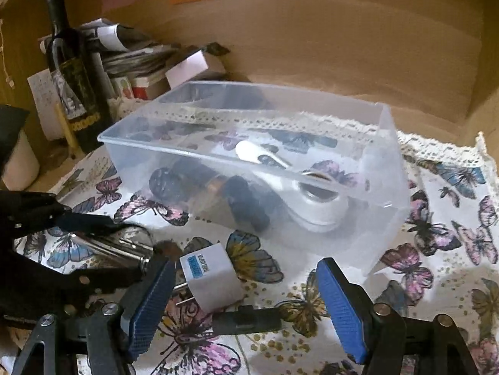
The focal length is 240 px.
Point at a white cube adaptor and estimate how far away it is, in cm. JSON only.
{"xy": [215, 286], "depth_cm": 13.5}
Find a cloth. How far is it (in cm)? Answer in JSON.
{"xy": [430, 264], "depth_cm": 15.1}
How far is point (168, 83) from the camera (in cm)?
32.2
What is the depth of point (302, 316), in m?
0.140
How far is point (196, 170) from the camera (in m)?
0.161
